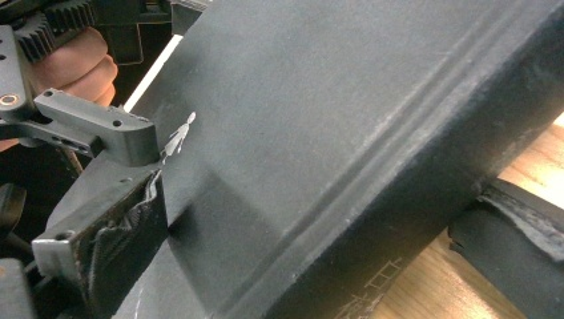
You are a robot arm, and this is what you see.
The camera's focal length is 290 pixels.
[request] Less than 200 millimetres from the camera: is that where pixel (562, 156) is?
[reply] Yes
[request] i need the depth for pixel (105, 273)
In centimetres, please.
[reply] I'd estimate 6.2 centimetres.
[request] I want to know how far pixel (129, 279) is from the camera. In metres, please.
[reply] Looks like 0.071 metres.
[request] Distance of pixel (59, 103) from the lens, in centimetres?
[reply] Estimated at 10.6 centimetres.
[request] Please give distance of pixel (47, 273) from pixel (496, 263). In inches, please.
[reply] They're about 3.7 inches apart.
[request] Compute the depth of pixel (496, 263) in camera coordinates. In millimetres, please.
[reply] Roughly 65 millimetres.
